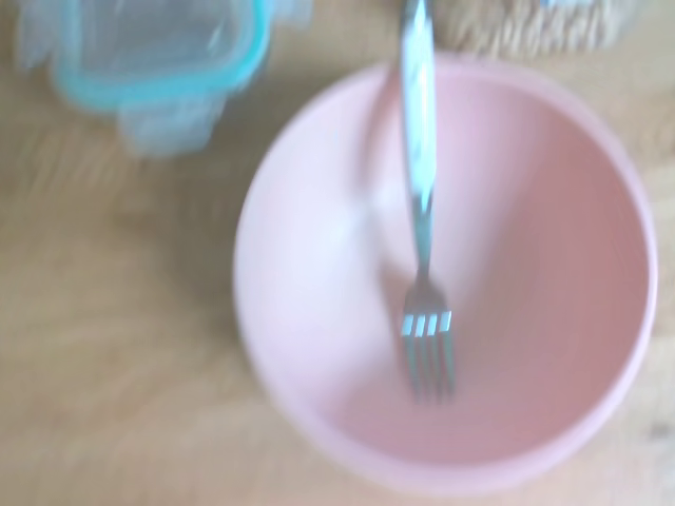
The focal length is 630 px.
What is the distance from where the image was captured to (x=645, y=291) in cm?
31.5

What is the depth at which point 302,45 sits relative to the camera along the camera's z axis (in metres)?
0.440

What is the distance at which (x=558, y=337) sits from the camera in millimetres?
344

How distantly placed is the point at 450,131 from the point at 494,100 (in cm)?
3.0

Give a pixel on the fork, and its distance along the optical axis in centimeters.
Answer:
[421,200], 35.8 centimeters

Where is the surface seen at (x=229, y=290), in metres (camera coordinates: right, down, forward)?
(-0.073, 0.021, 0.393)

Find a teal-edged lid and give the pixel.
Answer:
(159, 53)

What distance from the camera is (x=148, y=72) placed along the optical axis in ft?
1.265

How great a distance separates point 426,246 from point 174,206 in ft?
0.543

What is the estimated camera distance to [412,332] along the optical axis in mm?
375

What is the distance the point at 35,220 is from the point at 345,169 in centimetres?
20.5

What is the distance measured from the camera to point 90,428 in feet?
1.233

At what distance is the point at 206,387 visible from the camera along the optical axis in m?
0.380

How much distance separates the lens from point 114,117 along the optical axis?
42.8cm

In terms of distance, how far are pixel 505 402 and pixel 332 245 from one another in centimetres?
13.3

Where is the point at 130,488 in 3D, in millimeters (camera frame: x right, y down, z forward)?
(-124, 133, 366)
